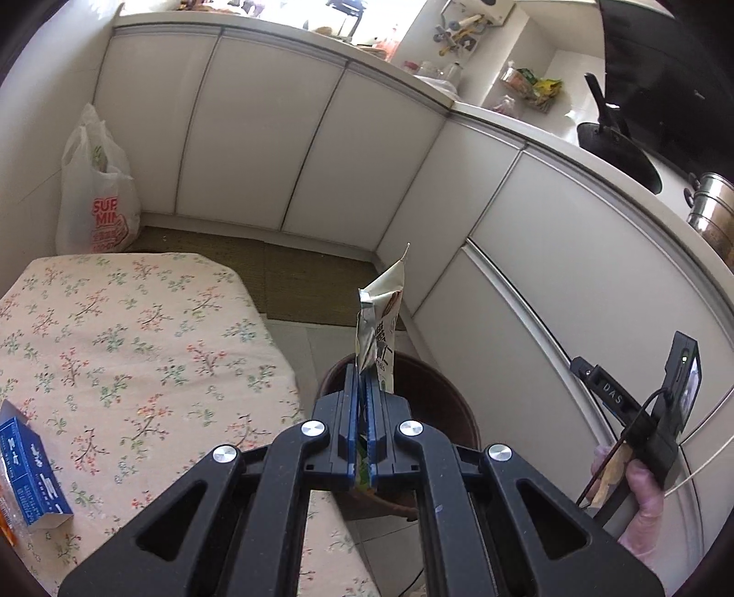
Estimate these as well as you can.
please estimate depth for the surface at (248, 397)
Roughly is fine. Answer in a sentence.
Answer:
The surface at (248, 397) sits 33 cm from the camera.
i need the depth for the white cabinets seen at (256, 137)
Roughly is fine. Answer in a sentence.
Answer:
From the viewpoint of this photo, the white cabinets seen at (256, 137) is 73 cm away.
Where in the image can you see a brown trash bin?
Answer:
(440, 403)
